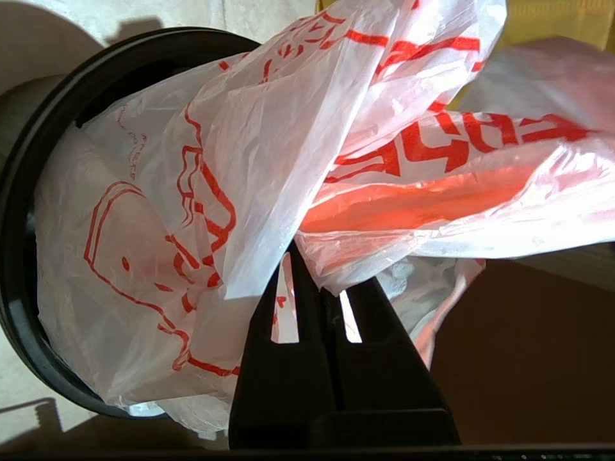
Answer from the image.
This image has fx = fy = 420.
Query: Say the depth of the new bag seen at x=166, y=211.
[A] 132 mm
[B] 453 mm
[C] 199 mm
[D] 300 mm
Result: A
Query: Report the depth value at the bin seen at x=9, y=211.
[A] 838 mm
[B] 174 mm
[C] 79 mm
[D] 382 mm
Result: B
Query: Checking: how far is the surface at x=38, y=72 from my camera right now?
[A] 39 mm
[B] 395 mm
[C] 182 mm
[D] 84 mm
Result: B
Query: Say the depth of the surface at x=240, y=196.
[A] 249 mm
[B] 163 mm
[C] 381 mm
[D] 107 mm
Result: D
